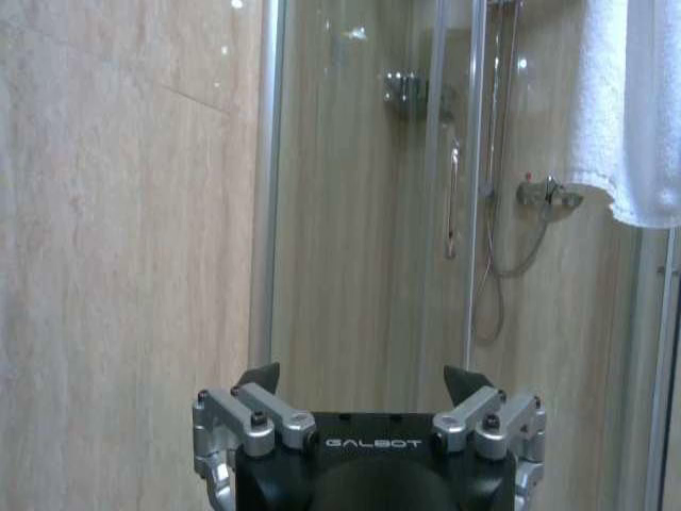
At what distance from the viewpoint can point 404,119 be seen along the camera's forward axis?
642 millimetres

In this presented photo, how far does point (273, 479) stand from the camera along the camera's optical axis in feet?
0.37

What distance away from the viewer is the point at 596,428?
1.15 metres

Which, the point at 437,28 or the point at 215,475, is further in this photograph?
the point at 437,28

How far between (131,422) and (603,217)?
141.7 cm

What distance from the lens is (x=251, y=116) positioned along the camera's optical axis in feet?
2.50

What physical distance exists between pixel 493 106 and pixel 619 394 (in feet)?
2.81

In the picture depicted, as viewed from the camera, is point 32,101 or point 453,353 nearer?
point 32,101

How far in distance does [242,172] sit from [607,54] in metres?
0.66

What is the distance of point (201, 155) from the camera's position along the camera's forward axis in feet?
2.16

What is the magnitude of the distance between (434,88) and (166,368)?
61.7 cm

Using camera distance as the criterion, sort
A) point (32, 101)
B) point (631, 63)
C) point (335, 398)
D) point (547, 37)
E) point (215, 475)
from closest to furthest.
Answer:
point (215, 475)
point (32, 101)
point (631, 63)
point (335, 398)
point (547, 37)

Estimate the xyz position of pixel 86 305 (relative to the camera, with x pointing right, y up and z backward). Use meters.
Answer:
(-0.388, -0.056, -0.509)

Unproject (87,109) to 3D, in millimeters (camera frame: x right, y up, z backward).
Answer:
(-374, 159, -494)

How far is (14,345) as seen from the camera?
44.3cm

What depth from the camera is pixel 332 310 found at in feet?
2.33

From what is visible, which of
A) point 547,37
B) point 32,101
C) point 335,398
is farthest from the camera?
point 547,37

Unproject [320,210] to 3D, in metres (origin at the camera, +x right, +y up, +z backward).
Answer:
(-0.053, 0.072, -0.726)

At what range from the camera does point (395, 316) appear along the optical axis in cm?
64.8

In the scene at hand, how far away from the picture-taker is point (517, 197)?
1308mm

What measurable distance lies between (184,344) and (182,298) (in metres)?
0.07

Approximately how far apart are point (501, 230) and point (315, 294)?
2.974 feet

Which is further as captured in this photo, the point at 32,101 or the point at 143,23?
the point at 143,23
